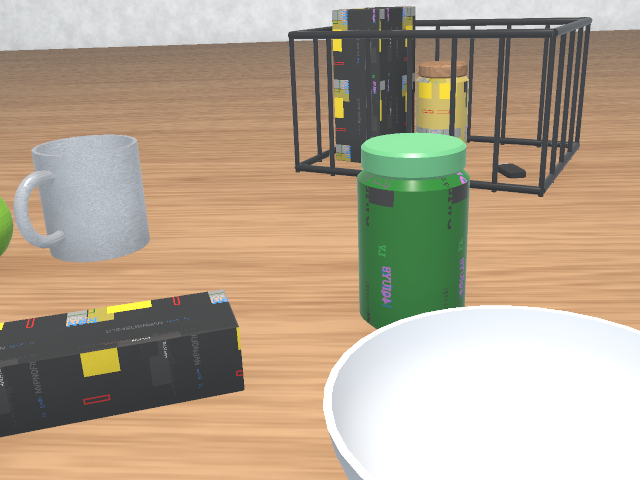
Which is more close to camera, the box at (382, 77) or the spot at pixel (342, 396)? the spot at pixel (342, 396)
is the plug at (511, 171) behind the jar at (411, 226) depth-wise
(yes/no) yes
What's the distance to the spot at pixel (270, 96) from the camera position? Round it. Spell it out. one hundred thirty-eight centimetres
Tell me if the spot at pixel (134, 13) is farther away than the spot at pixel (429, 358). (yes/no) yes
The spot at pixel (612, 461) is less than 50 centimetres from camera, true? (yes/no) yes
